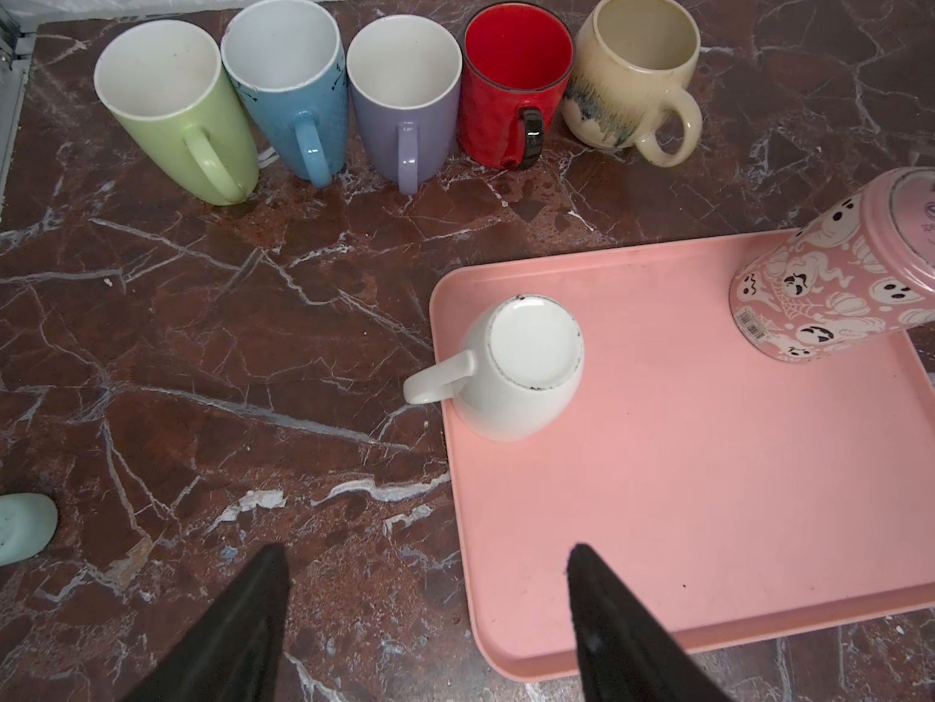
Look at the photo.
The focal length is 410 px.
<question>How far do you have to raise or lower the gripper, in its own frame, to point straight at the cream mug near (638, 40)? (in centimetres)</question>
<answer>14.4 cm up</answer>
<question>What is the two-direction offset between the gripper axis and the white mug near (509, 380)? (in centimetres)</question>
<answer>4.0 cm right, then 2.6 cm down</answer>
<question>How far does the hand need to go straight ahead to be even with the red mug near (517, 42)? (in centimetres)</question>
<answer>34.8 cm</answer>
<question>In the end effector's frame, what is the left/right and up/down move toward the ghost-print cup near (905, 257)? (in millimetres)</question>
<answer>263 mm right, then 23 mm up</answer>
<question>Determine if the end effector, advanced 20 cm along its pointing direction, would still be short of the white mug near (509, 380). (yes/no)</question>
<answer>No</answer>
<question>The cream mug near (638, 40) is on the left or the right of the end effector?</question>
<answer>Right</answer>
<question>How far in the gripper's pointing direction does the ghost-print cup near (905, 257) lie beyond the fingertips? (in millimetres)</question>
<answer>158 mm</answer>
